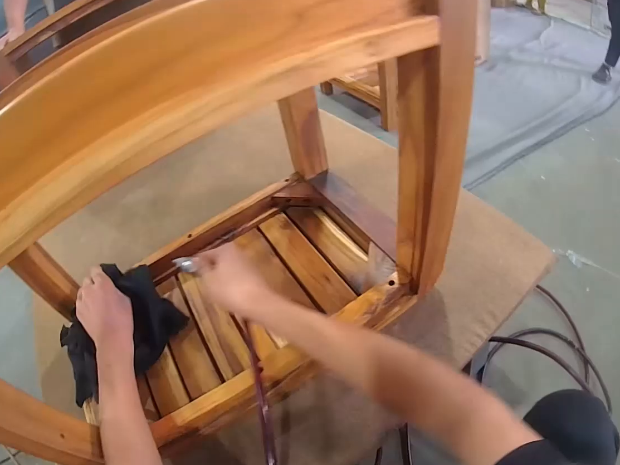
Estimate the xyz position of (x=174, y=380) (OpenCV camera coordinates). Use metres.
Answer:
(-0.179, 0.193, 0.396)

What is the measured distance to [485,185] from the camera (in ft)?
3.40

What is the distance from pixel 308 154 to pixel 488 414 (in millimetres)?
436

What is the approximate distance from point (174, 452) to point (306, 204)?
0.42 m

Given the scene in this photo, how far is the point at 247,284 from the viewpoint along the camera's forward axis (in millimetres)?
366

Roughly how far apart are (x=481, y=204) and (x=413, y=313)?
0.792 feet

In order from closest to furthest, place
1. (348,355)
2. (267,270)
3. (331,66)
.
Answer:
(331,66) → (348,355) → (267,270)

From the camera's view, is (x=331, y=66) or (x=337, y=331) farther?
(x=337, y=331)

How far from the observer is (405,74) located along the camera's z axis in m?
0.23

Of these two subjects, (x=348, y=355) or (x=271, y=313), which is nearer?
(x=348, y=355)

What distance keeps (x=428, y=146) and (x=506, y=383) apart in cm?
63.5

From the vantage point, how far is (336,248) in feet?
1.62

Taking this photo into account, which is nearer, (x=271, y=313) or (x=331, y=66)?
(x=331, y=66)

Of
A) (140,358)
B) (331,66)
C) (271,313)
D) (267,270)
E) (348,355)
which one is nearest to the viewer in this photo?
(331,66)

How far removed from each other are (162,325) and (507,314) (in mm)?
463

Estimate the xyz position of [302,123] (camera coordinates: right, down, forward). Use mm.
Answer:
(-11, -159, 487)

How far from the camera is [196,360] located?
412 mm

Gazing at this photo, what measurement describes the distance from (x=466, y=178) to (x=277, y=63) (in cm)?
104.0

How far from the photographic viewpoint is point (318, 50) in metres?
0.15

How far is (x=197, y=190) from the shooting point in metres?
0.68

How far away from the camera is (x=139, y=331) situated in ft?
1.36

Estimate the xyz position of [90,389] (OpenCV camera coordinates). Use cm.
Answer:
(-28.8, 20.2, 34.4)

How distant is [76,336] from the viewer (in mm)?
391
